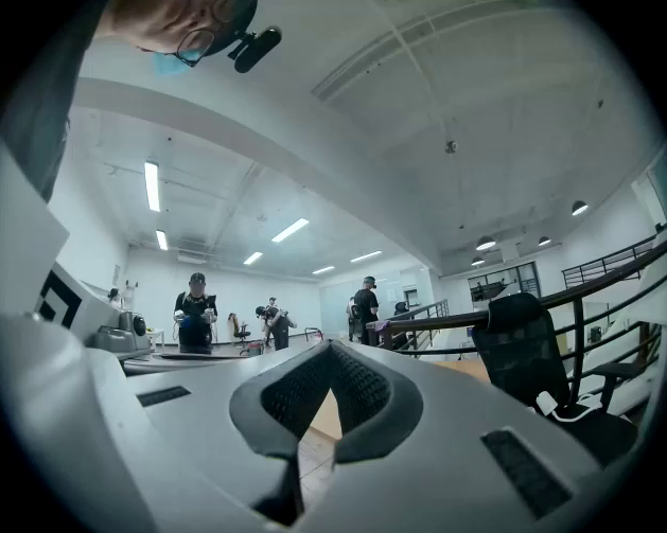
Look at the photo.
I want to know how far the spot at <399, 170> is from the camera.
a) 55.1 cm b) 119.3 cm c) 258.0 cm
c
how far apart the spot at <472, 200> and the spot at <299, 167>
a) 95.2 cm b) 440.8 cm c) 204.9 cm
b
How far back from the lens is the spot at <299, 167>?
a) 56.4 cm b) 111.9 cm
b
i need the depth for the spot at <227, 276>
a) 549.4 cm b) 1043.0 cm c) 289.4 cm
a
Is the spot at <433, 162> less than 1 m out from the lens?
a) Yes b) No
b
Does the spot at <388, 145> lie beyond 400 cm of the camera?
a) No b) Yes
a
